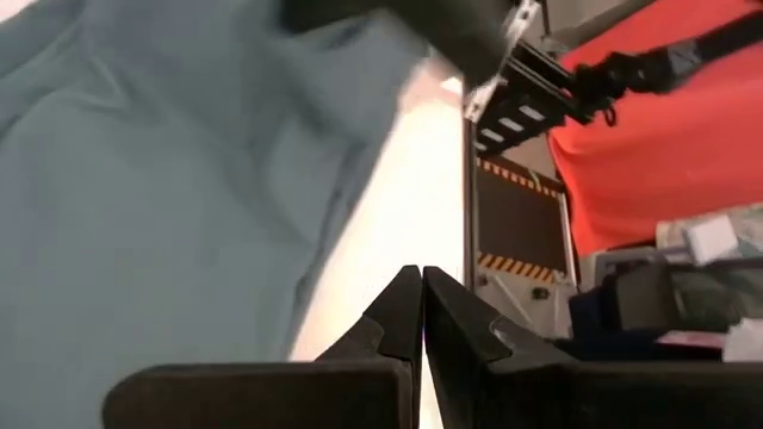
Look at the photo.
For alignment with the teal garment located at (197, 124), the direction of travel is left.
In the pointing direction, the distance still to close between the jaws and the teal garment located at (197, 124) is 0.209 m.
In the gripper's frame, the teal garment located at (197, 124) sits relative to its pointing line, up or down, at 0.022 m up.
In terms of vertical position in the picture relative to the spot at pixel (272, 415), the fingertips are further up.
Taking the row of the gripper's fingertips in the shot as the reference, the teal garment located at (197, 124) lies above it.
